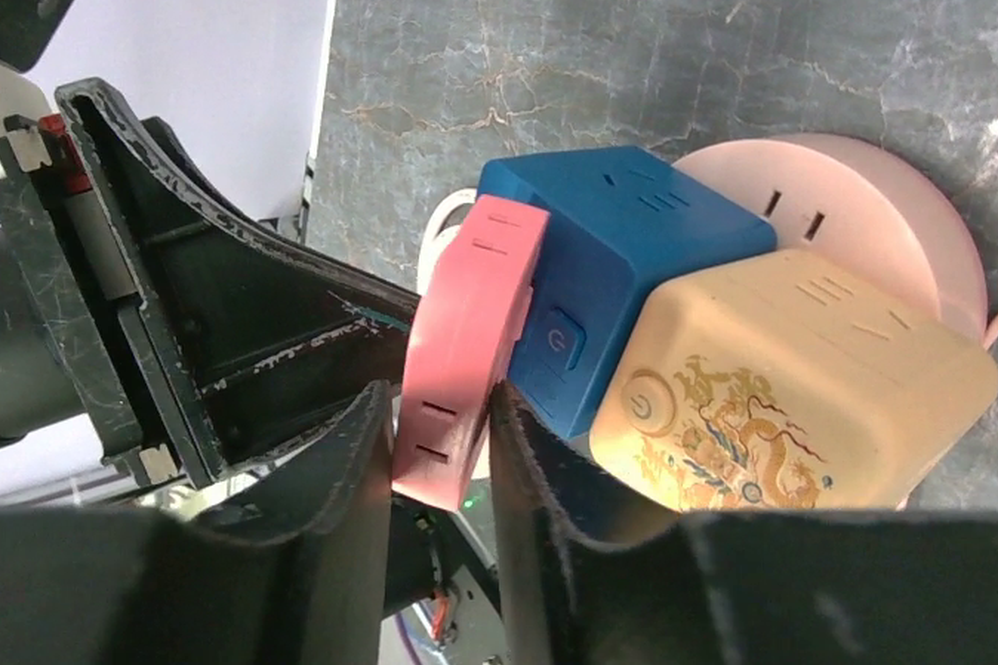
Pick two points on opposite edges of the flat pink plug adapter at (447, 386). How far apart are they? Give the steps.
Physical span ≈ 6.6 cm
Opposite edges: (411, 496), (509, 201)
Span in pixels = √((509 − 411)² + (496 − 201)²) = 311 px
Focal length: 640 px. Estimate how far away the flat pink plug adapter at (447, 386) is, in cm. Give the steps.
Depth = focal length × physical span ÷ span in pixels = 640 × 6.6 ÷ 311 = 13.6 cm
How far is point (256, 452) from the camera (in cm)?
16.5
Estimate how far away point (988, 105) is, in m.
0.154
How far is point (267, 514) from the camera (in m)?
0.074
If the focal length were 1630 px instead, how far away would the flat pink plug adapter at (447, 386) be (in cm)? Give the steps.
Depth = focal length × physical span ÷ span in pixels = 1630 × 6.6 ÷ 311 = 34.6 cm
